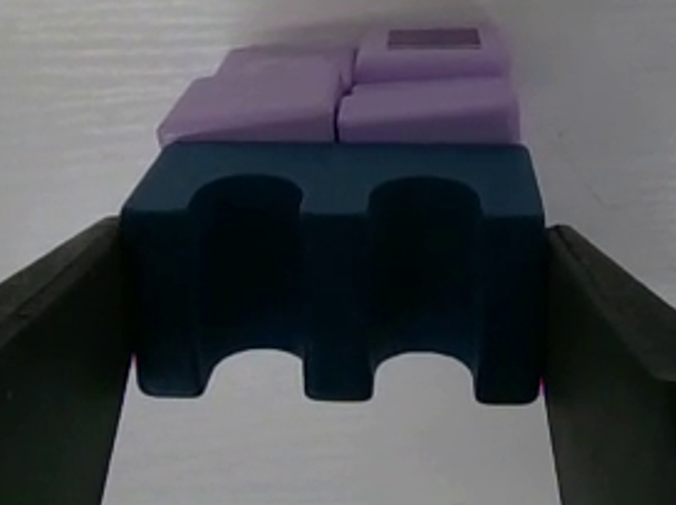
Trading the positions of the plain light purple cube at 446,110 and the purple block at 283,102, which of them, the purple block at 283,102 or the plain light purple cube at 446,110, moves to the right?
the purple block
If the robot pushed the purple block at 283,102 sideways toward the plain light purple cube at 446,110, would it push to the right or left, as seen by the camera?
right
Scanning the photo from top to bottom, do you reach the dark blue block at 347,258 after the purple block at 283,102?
yes
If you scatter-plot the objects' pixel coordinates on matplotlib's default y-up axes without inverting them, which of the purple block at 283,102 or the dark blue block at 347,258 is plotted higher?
the dark blue block
